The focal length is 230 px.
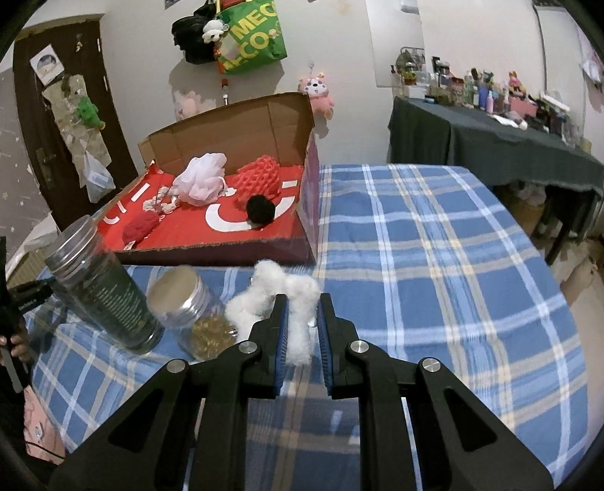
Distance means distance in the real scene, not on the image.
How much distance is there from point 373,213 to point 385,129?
1.129 m

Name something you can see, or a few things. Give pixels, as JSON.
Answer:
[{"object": "fluffy white cotton strand", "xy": [303, 309]}]

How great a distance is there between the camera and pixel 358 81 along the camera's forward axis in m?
0.989

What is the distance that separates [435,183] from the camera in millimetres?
310

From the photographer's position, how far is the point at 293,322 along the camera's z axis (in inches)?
4.89

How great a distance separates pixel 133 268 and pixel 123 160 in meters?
1.662

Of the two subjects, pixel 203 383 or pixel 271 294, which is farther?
pixel 271 294

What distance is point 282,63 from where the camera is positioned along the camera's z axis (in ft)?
3.158

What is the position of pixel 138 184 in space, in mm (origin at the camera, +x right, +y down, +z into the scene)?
(-330, -122, 379)

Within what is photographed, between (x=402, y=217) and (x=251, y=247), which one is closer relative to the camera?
(x=251, y=247)

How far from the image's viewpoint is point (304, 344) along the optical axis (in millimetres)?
121

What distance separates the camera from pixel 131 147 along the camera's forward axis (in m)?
1.323

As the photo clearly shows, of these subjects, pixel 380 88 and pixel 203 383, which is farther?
pixel 380 88

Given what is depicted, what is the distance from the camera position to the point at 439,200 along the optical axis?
0.902 ft

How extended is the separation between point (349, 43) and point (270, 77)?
46.4cm

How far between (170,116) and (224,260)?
1.489 m

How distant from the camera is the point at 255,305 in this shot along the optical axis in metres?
0.129

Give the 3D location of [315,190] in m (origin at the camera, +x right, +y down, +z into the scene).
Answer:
(0.016, -0.065, 0.272)
